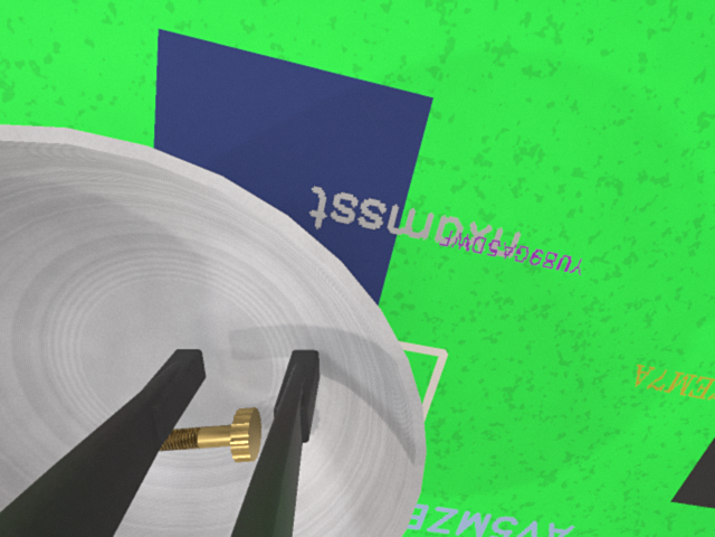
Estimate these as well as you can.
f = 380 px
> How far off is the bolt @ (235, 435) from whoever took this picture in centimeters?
13.7
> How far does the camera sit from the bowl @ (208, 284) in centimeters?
13.5
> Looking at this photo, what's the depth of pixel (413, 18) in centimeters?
11.2
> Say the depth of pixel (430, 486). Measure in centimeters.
17.7
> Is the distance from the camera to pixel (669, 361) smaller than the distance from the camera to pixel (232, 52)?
Nope
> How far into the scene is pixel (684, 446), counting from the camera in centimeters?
17.3
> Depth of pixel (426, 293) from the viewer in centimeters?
14.3
